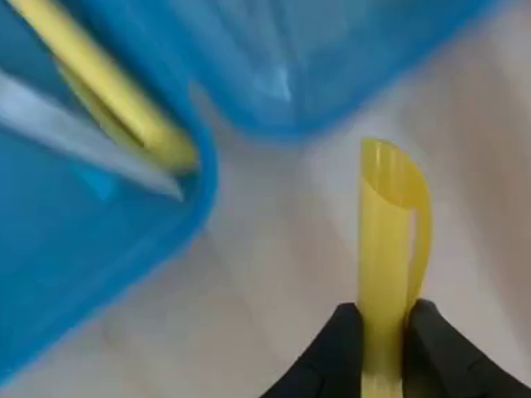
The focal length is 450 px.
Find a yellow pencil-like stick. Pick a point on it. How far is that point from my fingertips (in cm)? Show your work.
Where the fingertips would meet: pixel (371, 321), depth: about 10.9 cm
Yellow pencil-like stick: pixel (165, 142), depth: about 13.9 cm
Forward = object depth - fingertip depth = 13.9 - 10.9 = 3.0 cm
Right of the fingertips: about -6.1 cm
Down from the fingertips: about -5.1 cm
Straight-line distance = sqrt(forward^2 + right^2 + down^2) = sqrt(3.0^2 + (-6.1)^2 + (-5.1)^2) = 8.5 cm
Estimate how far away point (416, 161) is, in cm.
17.0
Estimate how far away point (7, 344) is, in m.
0.155
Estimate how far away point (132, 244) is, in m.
0.155
